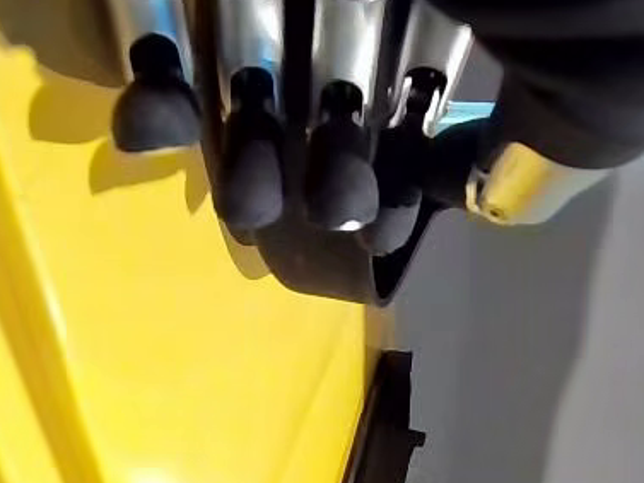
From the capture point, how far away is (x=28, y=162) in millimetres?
95

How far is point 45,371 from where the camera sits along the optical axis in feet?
0.35

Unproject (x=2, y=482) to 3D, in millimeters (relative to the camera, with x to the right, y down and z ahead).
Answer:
(-64, 49, 103)

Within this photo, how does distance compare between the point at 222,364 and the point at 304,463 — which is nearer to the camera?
the point at 222,364

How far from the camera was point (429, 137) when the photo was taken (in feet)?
0.38

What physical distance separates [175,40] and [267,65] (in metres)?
0.02

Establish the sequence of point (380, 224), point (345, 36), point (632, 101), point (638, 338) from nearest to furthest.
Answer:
point (632, 101)
point (345, 36)
point (380, 224)
point (638, 338)

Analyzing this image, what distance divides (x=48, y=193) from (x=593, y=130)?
93 mm

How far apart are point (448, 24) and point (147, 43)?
0.174ft

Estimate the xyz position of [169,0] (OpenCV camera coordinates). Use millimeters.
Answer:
(-27, -42, 93)

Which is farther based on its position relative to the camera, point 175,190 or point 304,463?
point 304,463

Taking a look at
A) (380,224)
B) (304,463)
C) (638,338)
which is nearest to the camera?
(380,224)

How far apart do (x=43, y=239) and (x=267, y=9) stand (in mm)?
61

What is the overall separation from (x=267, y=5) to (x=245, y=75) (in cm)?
1.4

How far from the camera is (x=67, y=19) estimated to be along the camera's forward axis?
10.0cm

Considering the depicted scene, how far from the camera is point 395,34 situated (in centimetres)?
10.0

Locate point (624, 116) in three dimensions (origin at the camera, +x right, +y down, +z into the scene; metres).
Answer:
(0.036, -0.015, 0.066)

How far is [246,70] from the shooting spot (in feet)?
0.34

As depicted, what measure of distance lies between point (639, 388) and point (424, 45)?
0.91 m

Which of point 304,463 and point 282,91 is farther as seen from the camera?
point 304,463

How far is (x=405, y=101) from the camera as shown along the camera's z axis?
0.366 ft

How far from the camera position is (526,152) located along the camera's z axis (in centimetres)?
8.8

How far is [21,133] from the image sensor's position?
0.307 ft
